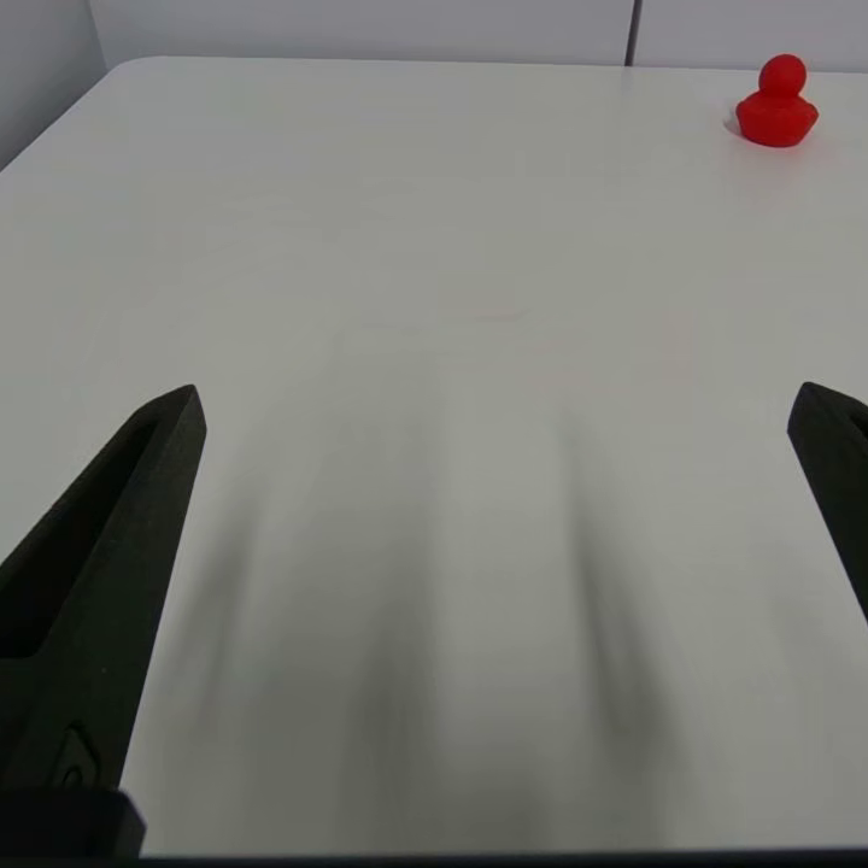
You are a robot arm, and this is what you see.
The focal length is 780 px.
The real-world width of the red toy duck is close to thirty-eight millimetres.
The red toy duck appears at a camera distance of four hundred fifty-five millimetres.
